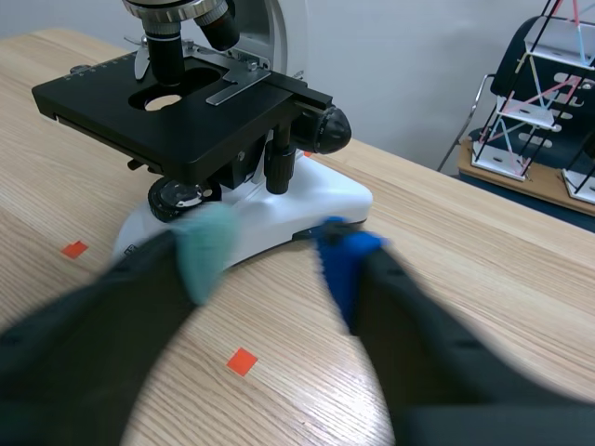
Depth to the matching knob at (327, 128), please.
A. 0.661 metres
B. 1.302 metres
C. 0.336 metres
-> C
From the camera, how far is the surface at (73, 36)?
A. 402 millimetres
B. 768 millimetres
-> B
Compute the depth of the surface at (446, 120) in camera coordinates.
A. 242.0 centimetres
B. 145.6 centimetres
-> B
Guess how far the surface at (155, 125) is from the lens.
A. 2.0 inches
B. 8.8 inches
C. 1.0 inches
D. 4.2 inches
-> B
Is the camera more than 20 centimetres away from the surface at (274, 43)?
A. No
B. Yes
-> B
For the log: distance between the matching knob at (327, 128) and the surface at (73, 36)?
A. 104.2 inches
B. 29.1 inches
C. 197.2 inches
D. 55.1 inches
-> B
